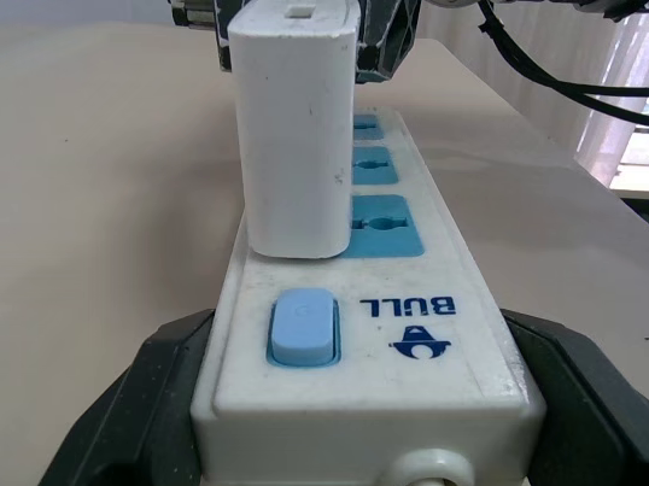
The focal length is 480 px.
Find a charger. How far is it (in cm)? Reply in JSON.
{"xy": [294, 132], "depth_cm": 8.6}
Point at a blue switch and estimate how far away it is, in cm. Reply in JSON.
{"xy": [302, 327], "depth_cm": 8.4}
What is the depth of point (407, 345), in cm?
8.5
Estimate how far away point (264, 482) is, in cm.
8.4
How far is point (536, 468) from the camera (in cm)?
7.8
